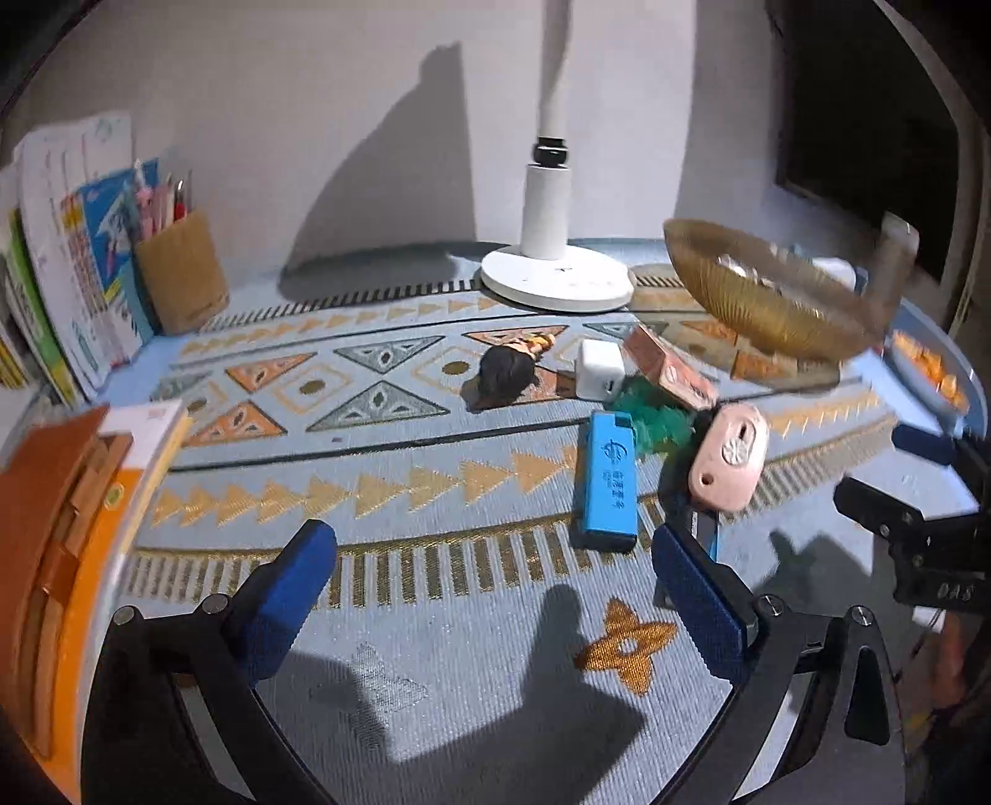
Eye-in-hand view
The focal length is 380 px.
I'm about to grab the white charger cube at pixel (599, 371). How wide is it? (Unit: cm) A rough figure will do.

3 centimeters wide.

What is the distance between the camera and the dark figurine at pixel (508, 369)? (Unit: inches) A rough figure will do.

8 inches, roughly.

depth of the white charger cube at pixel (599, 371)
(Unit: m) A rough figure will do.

Approximately 0.21 meters.

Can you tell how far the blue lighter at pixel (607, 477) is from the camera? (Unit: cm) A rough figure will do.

I'd say 17 centimeters.

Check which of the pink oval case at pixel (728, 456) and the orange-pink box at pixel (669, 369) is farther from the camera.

The orange-pink box is deeper.

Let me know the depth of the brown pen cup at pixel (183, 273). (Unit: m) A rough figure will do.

Looks like 0.28 meters.

